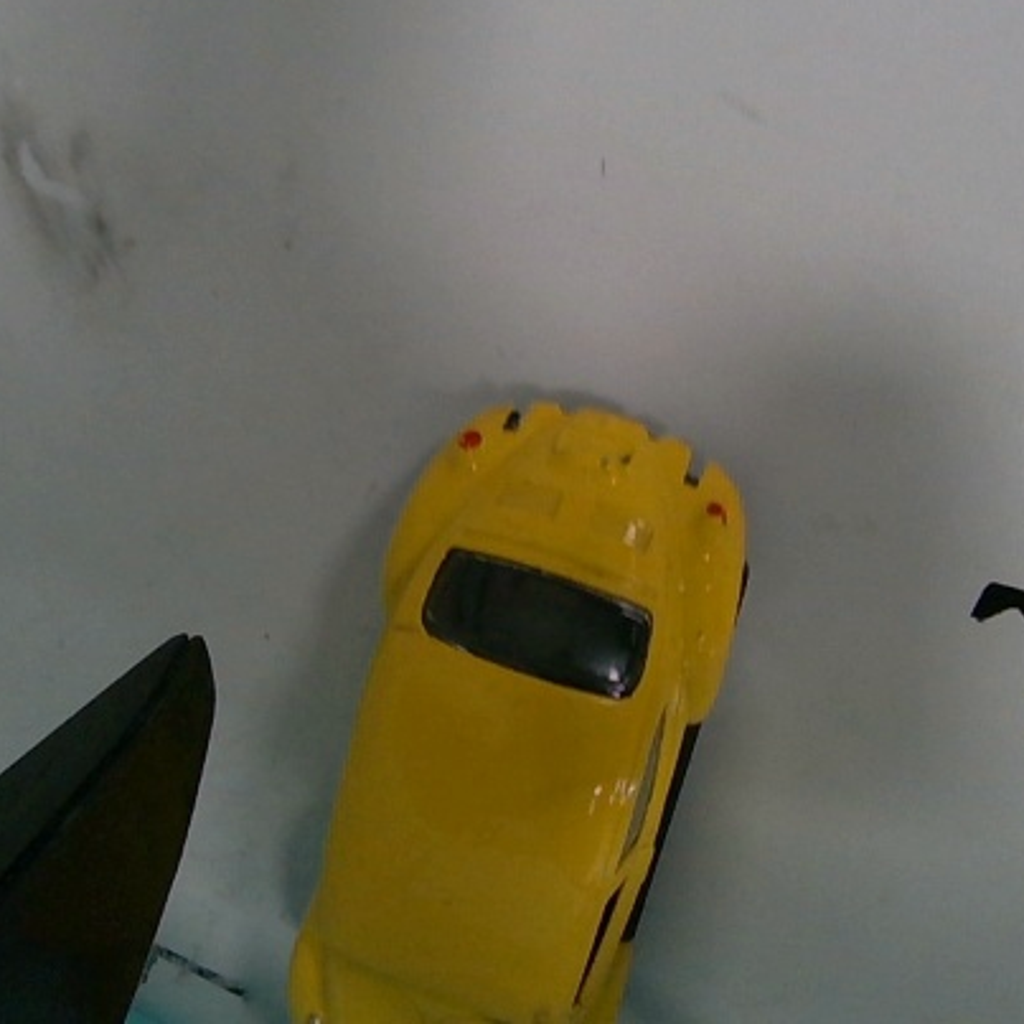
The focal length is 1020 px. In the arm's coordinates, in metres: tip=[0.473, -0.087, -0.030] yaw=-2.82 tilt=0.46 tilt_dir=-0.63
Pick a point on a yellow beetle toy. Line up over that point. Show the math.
Yellow beetle toy: at (527, 758)
Where the gripper would land: (623, 600)
Error right in the picture ~ -0.009 m
Error up in the picture ~ -0.017 m
Picture right, in the arm's axes = (cos(yaw), sin(yaw)) = (cos(-2.82), sin(-2.82)) = (-0.949, -0.316)
Picture up, in the arm's axes = (-sin(yaw), cos(yaw)) = (0.316, -0.949)
Move = error right * picture right + error up * picture up = -0.009 * (-0.949, -0.316) + (-0.017) * (0.316, -0.949) = (0.003, 0.019) m
Goal = tip + move = (0.473, -0.087) + (0.003, 0.019) = (0.476, -0.068) m
Distance to move = sqrt(0.003**2 + 0.019**2) = 0.019 m
Lined up already (within 0.02 m)? 0.019 < 0.02, so yes
